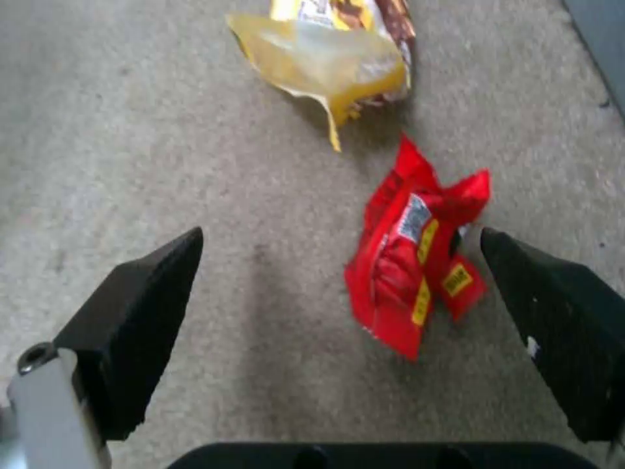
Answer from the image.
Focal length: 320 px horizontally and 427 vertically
what is the distance from camera to the point at (285, 348) minus the distance to the point at (553, 357)
Round it. Don't use digits. six centimetres
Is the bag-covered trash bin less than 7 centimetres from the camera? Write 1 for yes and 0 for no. not in view
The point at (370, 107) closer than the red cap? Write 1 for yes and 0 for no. not in frame
What's the straight distance from the point at (127, 309) over to the point at (243, 117)? Round it. Don't use digits. twelve centimetres
